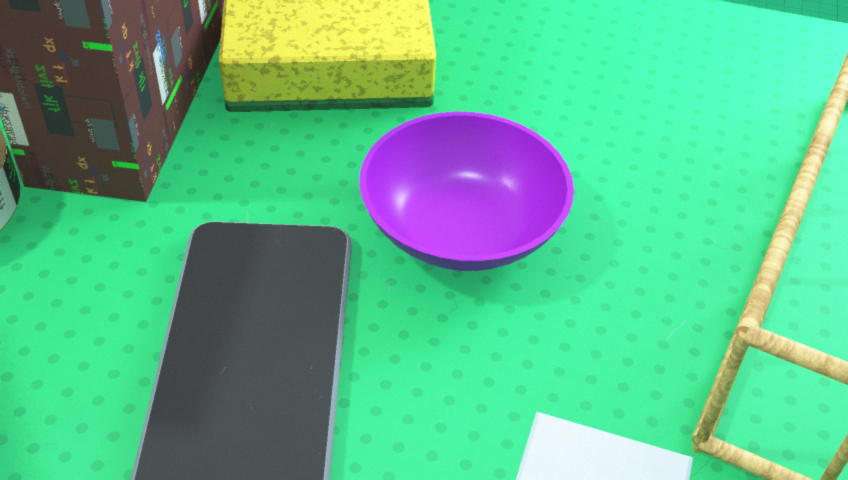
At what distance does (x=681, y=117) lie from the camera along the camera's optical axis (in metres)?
0.558

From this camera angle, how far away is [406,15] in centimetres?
55.3

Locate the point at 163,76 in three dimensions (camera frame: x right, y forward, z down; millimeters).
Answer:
(-125, 501, -78)

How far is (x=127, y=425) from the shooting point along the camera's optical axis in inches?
16.35

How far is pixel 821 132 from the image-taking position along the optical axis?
43.3 cm

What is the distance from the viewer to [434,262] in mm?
451

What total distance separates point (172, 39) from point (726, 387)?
0.305 metres

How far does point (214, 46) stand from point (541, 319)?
0.821 feet

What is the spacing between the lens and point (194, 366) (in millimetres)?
426

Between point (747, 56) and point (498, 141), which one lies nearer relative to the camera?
point (498, 141)

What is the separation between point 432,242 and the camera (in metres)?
0.484

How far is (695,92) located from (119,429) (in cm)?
35.0

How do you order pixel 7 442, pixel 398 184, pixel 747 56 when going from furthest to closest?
pixel 747 56
pixel 398 184
pixel 7 442

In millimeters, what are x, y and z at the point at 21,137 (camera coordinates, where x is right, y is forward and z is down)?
(-185, 479, -47)

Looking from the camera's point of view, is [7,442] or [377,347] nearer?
[7,442]

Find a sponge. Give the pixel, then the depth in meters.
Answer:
(326,55), 0.527 meters

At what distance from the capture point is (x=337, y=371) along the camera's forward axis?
0.428m

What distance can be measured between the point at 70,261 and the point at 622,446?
0.859 feet
